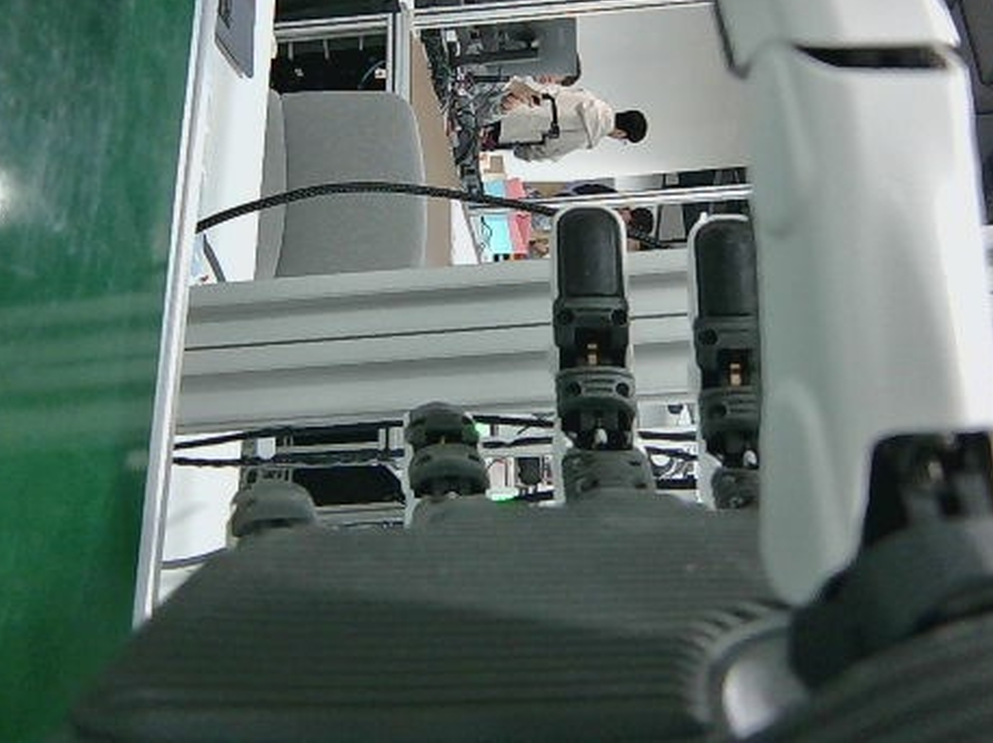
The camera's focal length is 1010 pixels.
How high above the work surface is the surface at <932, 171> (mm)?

141 millimetres

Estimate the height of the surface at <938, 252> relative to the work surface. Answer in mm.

140 millimetres

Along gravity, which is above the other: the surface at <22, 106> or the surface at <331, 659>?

The surface at <331, 659>

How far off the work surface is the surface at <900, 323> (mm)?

136 millimetres

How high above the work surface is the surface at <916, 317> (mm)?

137 millimetres

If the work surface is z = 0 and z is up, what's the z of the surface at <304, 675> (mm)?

83 millimetres

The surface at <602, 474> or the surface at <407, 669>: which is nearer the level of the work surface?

The surface at <407, 669>

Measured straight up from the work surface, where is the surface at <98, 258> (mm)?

0 millimetres

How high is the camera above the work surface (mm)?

104 millimetres

